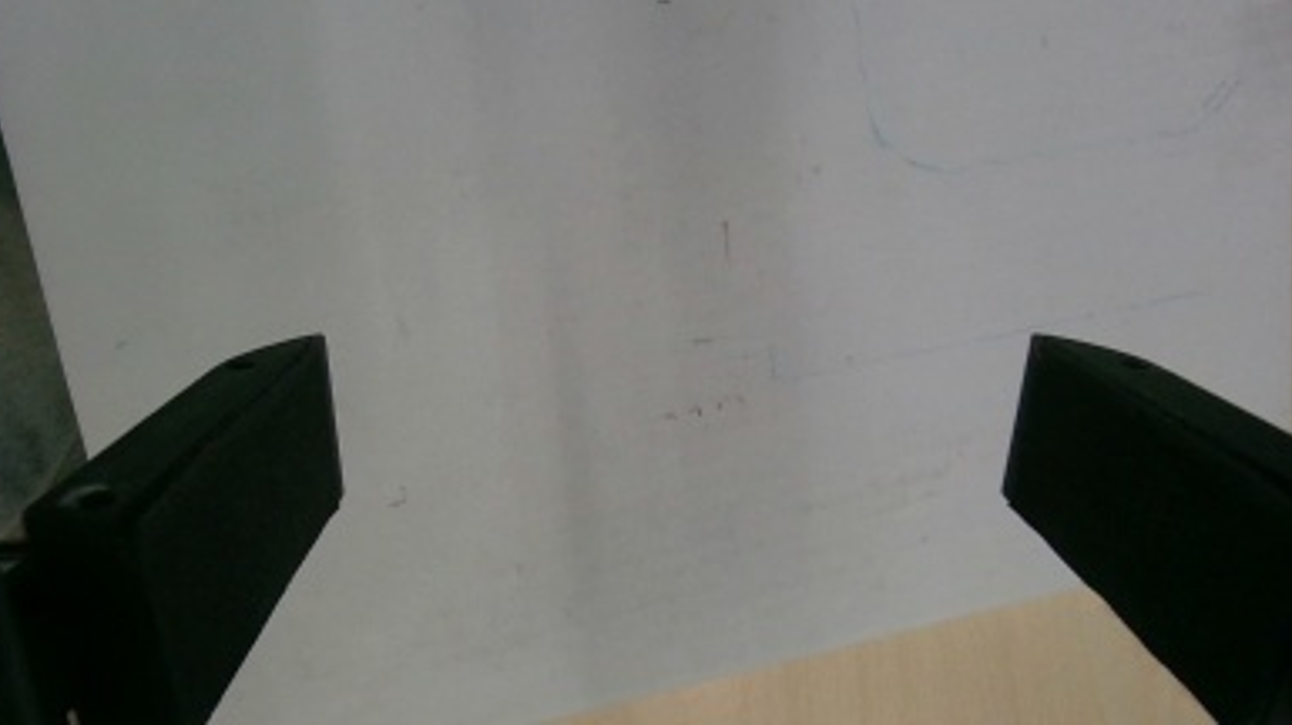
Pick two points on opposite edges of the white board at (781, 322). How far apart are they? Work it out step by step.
Real span ~ 50.9 cm
Opposite edges: (52, 322), (1286, 322)
Apparent span = 1286 - 52 = 1234 px
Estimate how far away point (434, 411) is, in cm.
26.9
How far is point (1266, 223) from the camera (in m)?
0.33
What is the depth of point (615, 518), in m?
0.29
